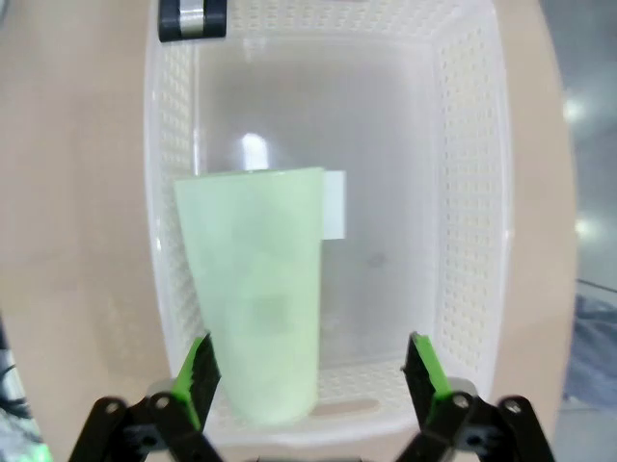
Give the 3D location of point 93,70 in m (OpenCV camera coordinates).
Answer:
(-0.177, -0.141, 0.224)

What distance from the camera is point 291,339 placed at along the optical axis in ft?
0.586

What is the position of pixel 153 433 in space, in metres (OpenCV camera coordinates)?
(-0.046, 0.057, 0.087)

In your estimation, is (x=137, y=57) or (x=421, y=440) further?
(x=137, y=57)

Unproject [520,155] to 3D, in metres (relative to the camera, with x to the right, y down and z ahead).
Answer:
(0.195, -0.081, 0.275)

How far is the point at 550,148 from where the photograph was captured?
0.917ft

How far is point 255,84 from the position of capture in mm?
243

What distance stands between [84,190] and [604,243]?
1.968 meters

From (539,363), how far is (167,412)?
372 millimetres

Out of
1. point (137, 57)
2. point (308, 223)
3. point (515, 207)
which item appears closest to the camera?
point (308, 223)

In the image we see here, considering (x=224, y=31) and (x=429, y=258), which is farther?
(x=429, y=258)

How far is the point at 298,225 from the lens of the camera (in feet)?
0.528

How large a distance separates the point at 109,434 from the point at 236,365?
10.8 cm

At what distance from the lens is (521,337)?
0.973 feet

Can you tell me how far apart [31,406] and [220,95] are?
34.8 cm

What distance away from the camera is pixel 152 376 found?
0.256 m

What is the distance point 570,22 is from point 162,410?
215.0 centimetres

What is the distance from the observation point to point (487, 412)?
0.284ft

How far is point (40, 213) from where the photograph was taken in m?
0.231

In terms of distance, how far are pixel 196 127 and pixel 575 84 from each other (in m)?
1.810

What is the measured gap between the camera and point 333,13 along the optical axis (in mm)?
214

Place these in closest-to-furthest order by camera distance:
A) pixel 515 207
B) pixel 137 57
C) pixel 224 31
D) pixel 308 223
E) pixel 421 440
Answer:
pixel 421 440
pixel 224 31
pixel 308 223
pixel 137 57
pixel 515 207
